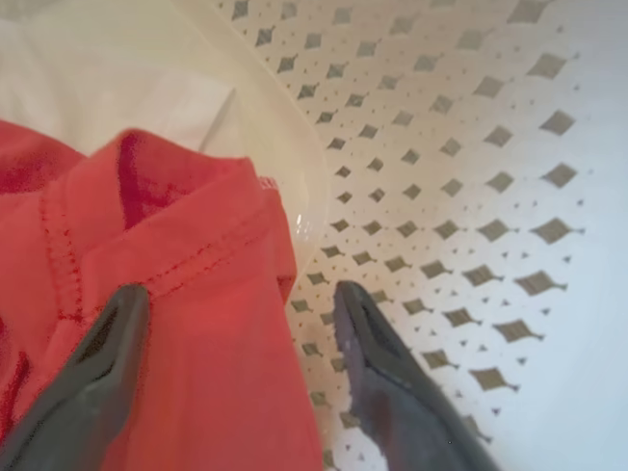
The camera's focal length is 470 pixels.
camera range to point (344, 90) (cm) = 15
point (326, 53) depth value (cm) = 15
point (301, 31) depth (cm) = 15
